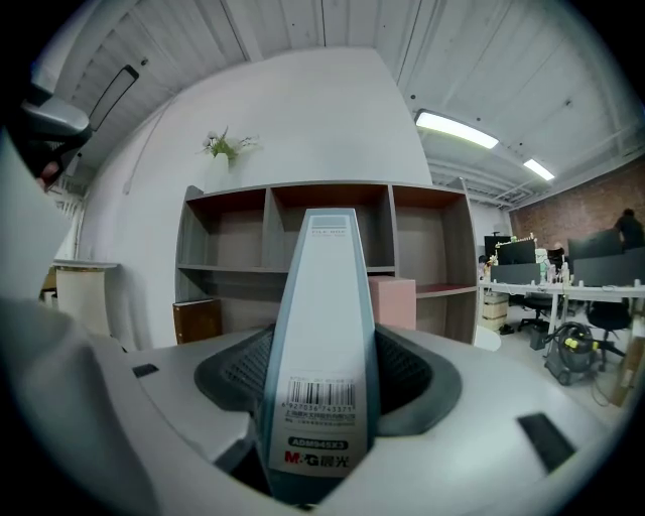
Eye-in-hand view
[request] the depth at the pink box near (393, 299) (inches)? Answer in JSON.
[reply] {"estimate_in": 7.9}
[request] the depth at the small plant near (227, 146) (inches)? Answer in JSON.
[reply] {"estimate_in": 17.4}
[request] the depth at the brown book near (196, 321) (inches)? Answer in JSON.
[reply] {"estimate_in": 13.9}
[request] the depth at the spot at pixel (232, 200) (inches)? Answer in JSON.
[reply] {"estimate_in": 16.2}
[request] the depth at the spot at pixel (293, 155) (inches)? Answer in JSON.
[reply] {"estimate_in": 20.7}
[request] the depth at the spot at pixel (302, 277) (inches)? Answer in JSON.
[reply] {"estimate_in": 4.3}
